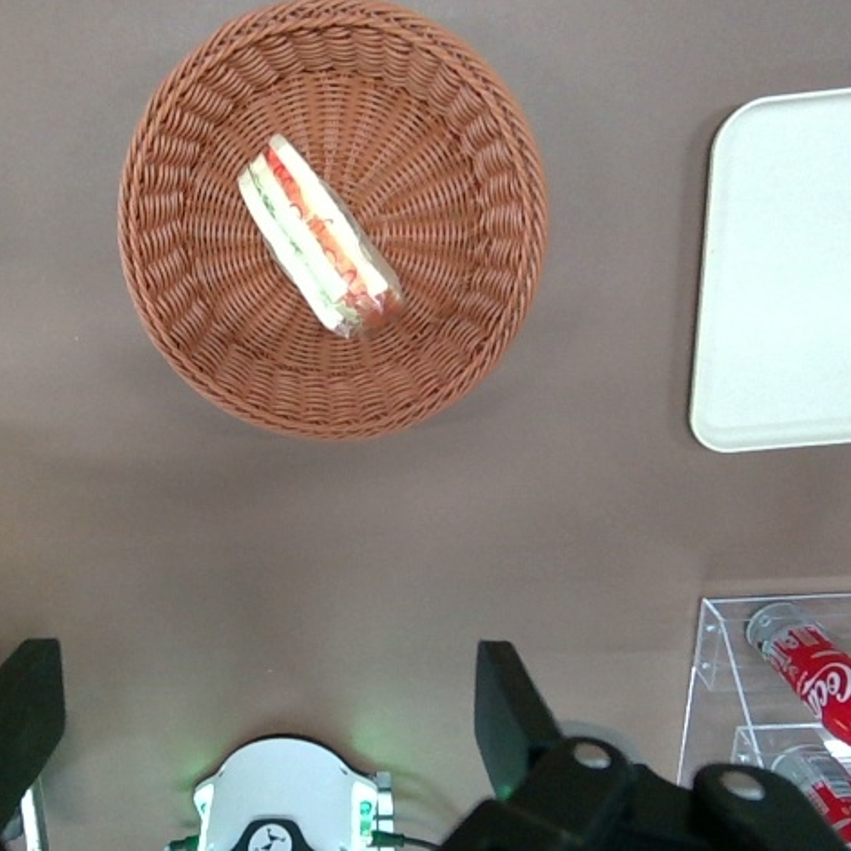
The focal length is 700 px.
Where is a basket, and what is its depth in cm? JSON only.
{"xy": [397, 113], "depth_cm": 48.8}
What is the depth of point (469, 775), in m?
0.71
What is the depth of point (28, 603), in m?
0.66
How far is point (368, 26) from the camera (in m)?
0.43
